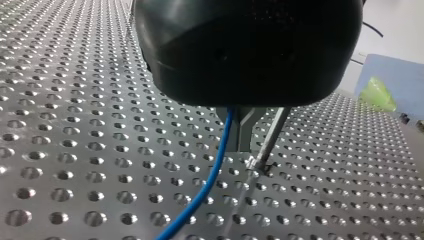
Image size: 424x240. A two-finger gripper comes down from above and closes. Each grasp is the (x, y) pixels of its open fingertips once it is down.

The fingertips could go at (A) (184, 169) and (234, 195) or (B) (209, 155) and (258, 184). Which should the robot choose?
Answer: A

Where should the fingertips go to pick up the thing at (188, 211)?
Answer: [[177, 238], [220, 161]]

